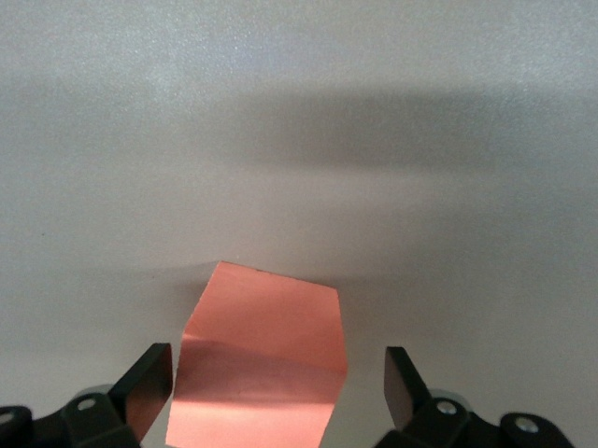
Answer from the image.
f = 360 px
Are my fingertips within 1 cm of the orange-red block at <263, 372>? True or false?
False
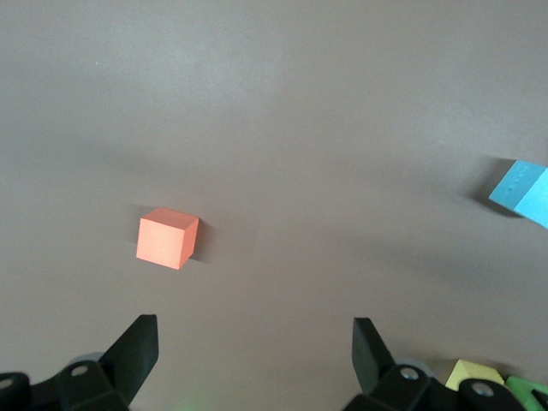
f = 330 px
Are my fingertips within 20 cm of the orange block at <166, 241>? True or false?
False
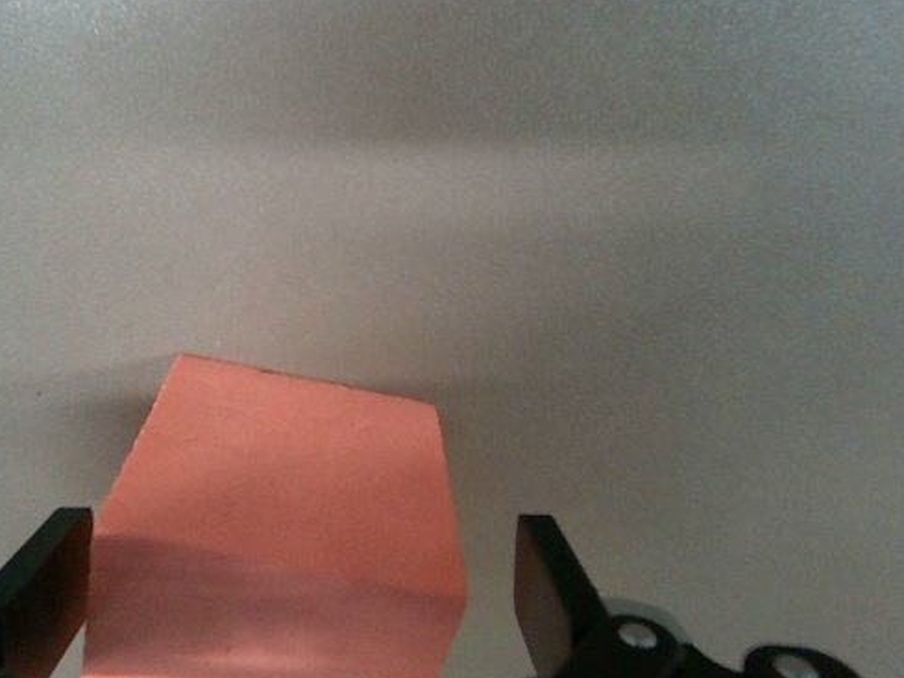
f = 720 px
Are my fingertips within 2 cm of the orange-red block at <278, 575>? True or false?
False
